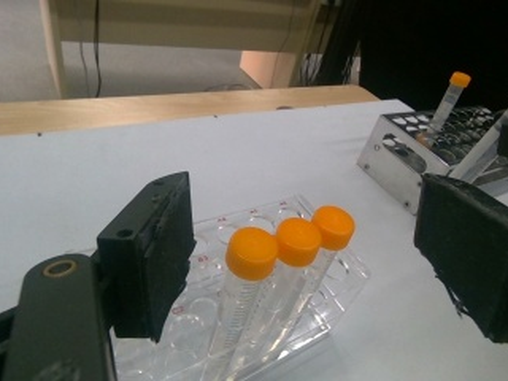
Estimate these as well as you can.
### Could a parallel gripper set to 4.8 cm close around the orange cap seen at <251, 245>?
Yes.

